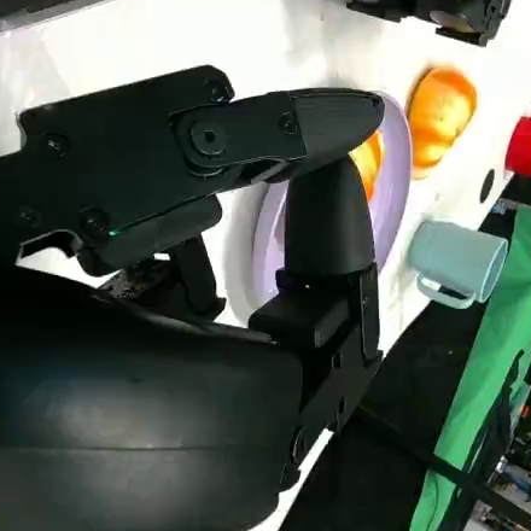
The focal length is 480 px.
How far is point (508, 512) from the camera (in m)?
0.755
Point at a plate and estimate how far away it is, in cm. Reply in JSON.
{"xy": [267, 226], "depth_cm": 28.5}
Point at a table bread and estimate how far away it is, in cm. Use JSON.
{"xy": [442, 105], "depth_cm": 41.5}
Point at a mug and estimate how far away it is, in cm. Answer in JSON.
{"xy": [460, 264], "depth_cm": 52.6}
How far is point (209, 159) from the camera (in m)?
0.078
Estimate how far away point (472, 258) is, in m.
0.523
